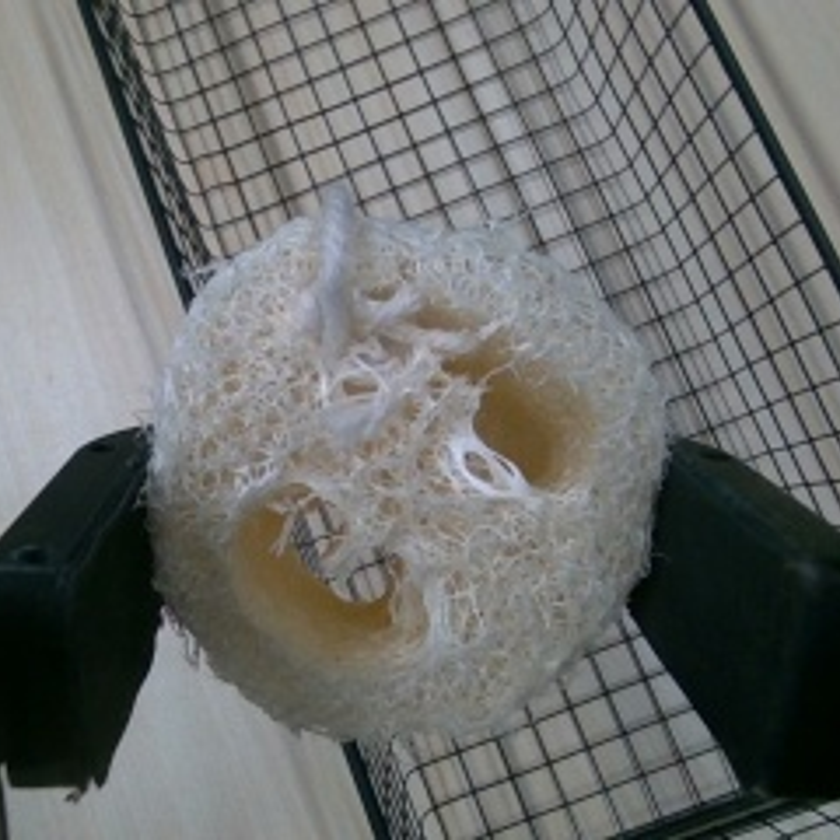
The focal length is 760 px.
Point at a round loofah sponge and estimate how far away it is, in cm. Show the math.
Position in the image: (411, 421)
Endpoints: (370, 733), (435, 234)
Span in pixels = sqrt((435 - 370)**2 + (733 - 234)**2) = 503 px
Actual span ~ 5.2 cm
Depth = focal length * actual span / span in pixels = 760 * 5.2 / 503 = 7.9 cm
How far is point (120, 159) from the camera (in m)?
0.282
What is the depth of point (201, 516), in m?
0.079
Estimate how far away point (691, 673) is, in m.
0.083
